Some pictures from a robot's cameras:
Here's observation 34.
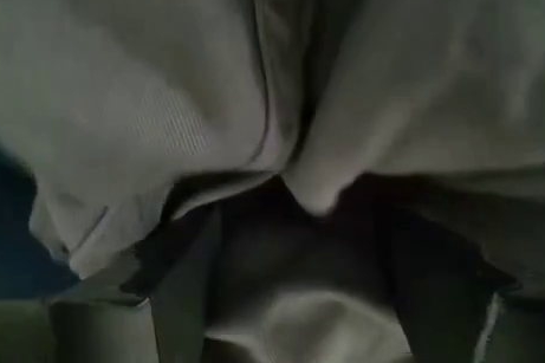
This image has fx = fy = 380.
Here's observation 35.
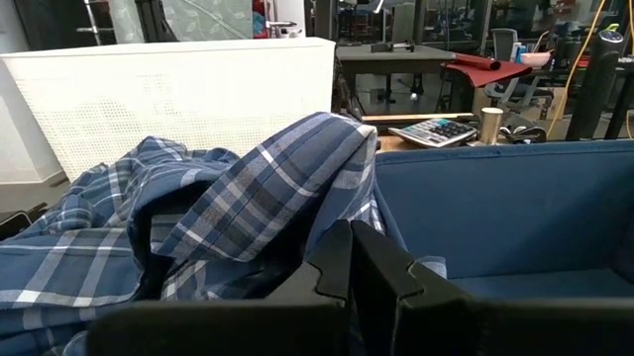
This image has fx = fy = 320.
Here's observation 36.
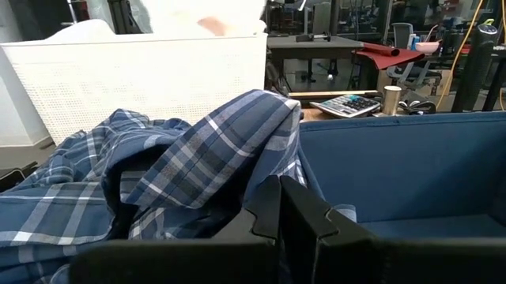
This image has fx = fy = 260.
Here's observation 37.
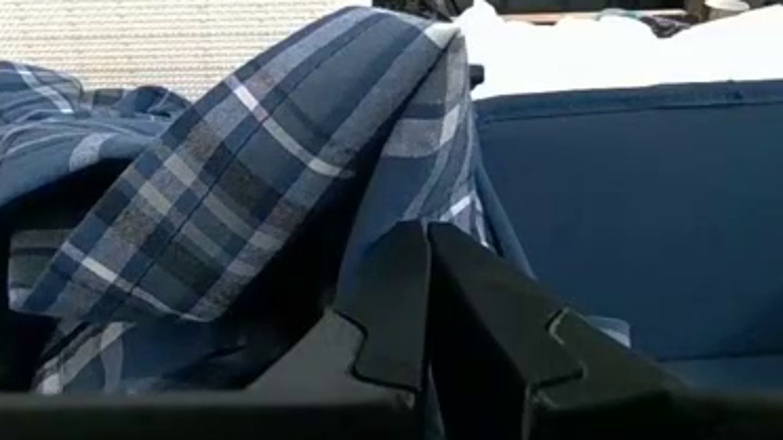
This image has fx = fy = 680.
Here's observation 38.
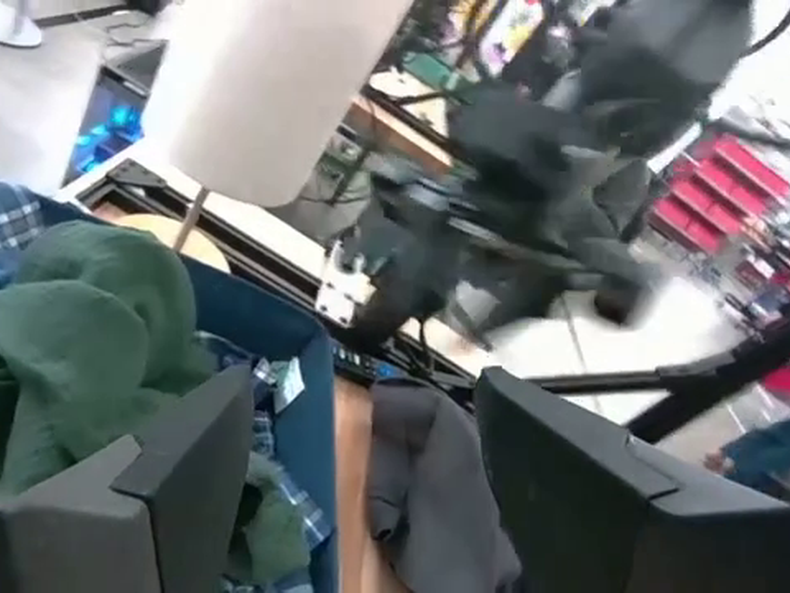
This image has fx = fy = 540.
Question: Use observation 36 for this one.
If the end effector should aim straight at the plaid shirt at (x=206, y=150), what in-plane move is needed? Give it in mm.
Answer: left 30, up 15

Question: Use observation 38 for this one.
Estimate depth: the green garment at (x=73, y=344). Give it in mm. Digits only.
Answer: 266

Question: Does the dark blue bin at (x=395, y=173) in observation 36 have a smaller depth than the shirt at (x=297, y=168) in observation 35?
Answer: No.

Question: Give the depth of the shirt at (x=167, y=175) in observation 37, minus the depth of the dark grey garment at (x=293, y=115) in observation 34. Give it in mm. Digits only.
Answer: 31

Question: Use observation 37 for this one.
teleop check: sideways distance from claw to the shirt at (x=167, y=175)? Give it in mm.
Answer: left 43

